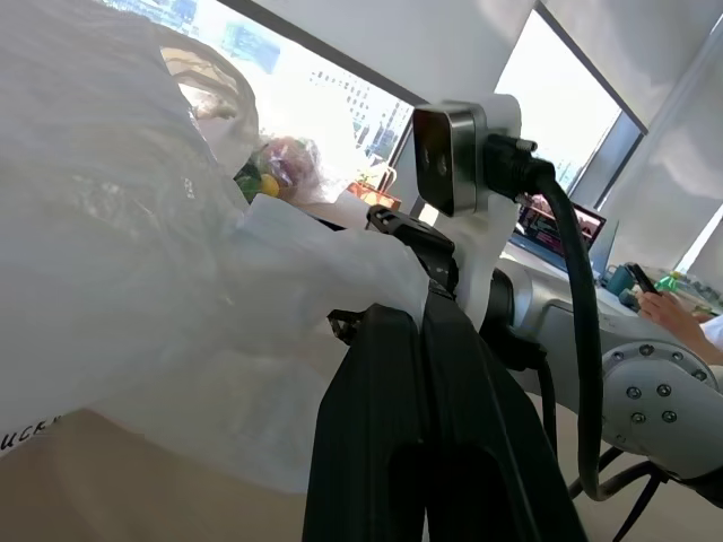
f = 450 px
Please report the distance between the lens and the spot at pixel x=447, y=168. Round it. 17 cm
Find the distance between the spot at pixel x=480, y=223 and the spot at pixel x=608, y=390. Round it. 11 cm
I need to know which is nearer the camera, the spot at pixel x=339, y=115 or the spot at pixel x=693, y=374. the spot at pixel x=693, y=374
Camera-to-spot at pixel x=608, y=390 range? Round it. 21 cm
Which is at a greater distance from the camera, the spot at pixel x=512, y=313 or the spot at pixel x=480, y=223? the spot at pixel x=512, y=313
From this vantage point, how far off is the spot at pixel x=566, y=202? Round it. 15 cm
